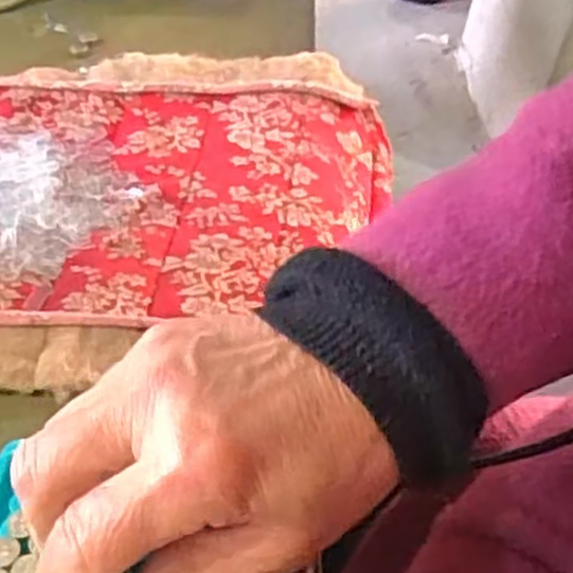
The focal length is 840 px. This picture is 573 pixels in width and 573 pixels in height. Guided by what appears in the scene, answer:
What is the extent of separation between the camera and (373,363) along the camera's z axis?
0.254 metres

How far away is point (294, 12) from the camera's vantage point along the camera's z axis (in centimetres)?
55.3

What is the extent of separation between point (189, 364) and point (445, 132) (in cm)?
146.0

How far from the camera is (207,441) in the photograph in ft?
0.747

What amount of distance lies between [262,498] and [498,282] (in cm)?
10.1

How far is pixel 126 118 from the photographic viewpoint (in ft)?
1.488

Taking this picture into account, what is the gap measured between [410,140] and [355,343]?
141.4 centimetres

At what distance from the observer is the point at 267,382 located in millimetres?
245

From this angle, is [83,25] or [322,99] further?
[83,25]

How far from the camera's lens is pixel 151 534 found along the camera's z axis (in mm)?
231

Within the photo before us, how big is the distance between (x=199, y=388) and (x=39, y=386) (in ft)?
0.403

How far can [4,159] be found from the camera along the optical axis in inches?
16.66

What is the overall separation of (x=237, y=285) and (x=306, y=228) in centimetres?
5.1

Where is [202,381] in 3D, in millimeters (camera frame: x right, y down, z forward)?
(-25, 28, 241)

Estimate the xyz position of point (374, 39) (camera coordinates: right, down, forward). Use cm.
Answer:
(17.8, -51.9, 181.7)

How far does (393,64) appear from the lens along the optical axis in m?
1.755

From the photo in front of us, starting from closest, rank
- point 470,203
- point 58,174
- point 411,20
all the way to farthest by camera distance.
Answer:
point 470,203 < point 58,174 < point 411,20

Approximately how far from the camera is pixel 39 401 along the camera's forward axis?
0.337m

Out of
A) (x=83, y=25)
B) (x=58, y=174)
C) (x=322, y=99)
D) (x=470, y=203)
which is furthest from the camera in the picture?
(x=83, y=25)

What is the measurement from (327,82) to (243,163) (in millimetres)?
86

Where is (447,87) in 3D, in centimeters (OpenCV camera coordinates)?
(30.7, -38.9, 170.3)

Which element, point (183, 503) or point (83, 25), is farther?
point (83, 25)

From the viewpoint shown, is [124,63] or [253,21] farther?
[253,21]
